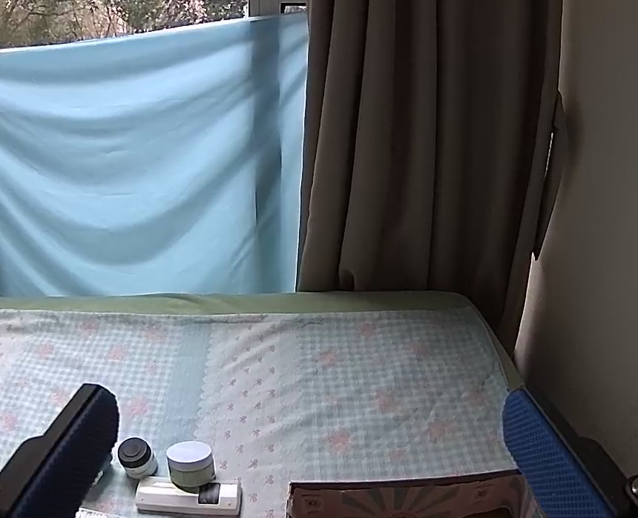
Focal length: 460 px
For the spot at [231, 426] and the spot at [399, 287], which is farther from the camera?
spot at [399, 287]
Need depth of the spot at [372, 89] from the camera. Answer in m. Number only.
0.856
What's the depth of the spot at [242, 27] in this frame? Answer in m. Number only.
0.979
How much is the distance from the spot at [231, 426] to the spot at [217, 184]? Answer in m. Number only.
0.659
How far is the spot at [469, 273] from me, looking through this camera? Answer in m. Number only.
1.094
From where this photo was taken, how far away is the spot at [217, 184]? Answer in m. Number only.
1.151
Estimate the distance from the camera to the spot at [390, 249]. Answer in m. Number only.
1.064
